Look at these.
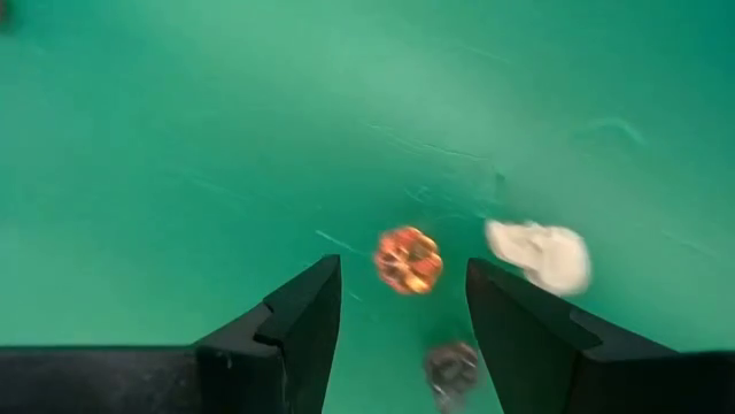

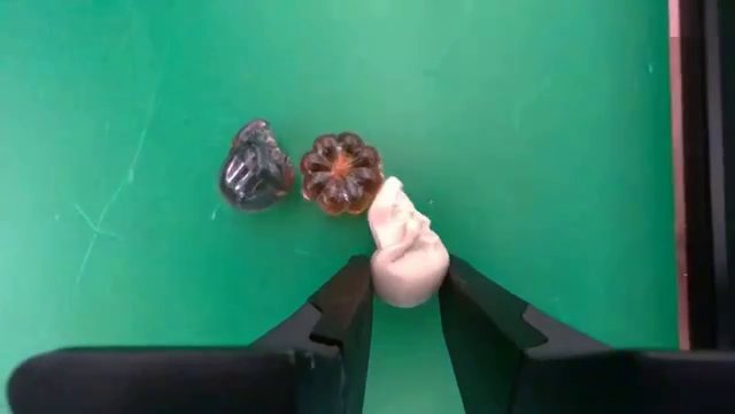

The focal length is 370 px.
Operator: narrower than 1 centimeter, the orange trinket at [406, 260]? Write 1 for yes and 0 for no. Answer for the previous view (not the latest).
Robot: 0
